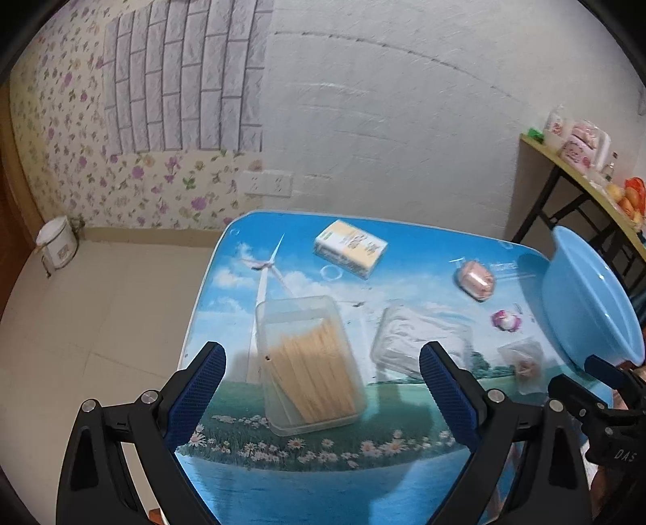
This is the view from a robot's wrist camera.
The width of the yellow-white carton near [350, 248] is 6.4 cm.
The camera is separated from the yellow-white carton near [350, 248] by 23.9 cm.
